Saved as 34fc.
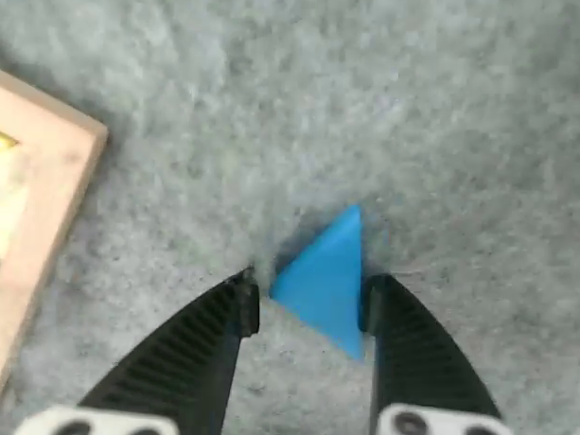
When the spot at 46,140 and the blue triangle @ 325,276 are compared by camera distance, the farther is the blue triangle @ 325,276.
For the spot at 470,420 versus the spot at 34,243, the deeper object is the spot at 34,243.
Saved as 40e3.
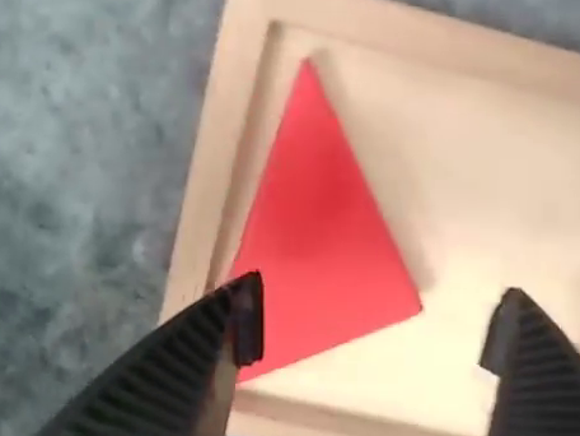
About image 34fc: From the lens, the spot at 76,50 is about four inches away.
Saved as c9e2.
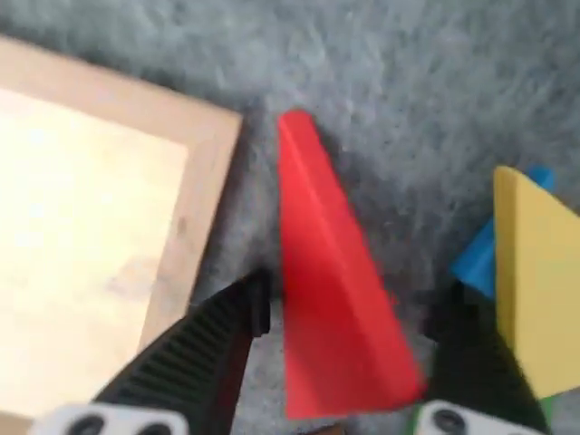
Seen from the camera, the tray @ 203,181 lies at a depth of four inches.
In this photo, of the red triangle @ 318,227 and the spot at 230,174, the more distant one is the spot at 230,174.
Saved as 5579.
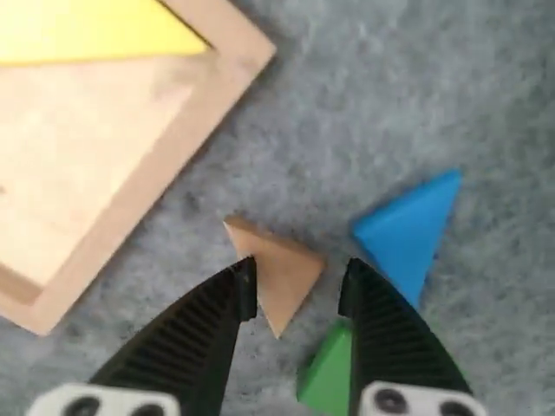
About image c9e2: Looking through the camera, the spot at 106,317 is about five inches away.
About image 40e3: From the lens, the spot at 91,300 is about six inches away.
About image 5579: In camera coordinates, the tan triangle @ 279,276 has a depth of five inches.
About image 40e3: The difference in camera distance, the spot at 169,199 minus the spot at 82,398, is two inches.
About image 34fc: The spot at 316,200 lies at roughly four inches from the camera.
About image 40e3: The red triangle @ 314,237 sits six inches from the camera.
